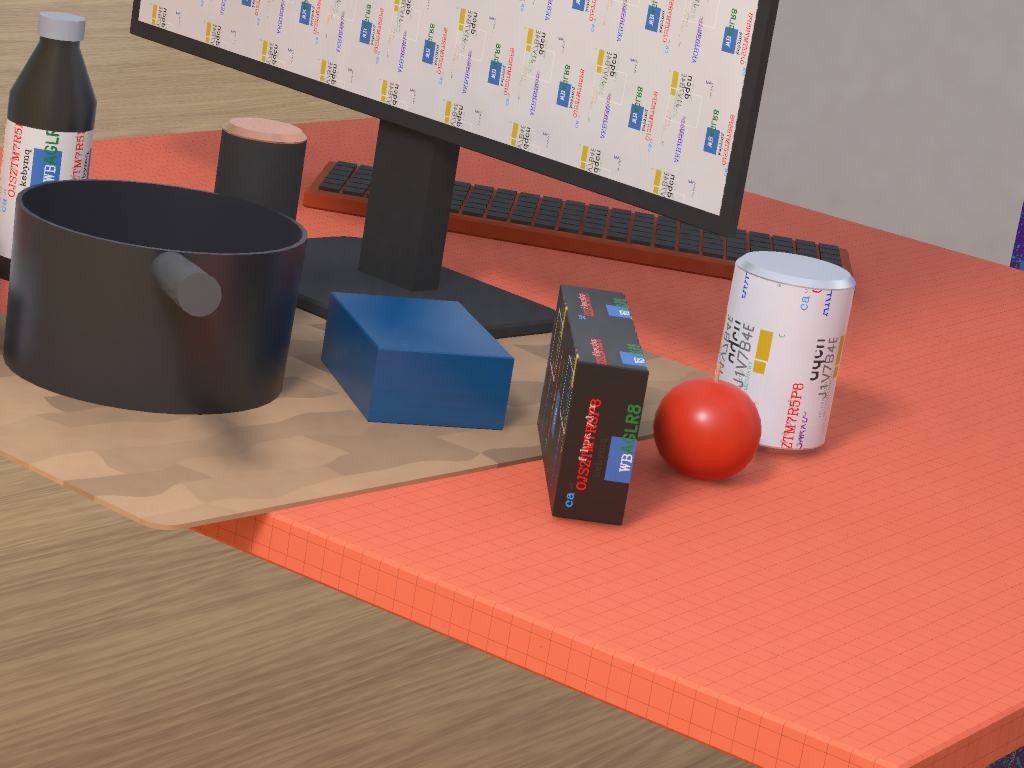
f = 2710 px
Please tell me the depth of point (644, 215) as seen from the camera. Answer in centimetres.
221 cm
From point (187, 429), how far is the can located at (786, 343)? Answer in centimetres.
37 cm
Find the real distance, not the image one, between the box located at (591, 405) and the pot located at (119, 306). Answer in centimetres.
27 cm
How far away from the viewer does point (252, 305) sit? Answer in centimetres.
154 cm
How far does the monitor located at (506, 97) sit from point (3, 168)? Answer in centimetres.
33 cm
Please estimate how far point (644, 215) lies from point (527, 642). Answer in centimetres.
93 cm
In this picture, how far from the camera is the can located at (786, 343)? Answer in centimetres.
163 cm
